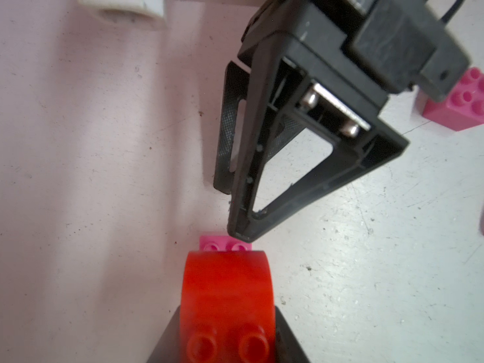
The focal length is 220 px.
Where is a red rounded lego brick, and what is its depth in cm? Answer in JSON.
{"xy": [226, 309], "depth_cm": 7.0}
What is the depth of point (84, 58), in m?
0.17
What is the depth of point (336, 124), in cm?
9.1
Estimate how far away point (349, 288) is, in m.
0.17
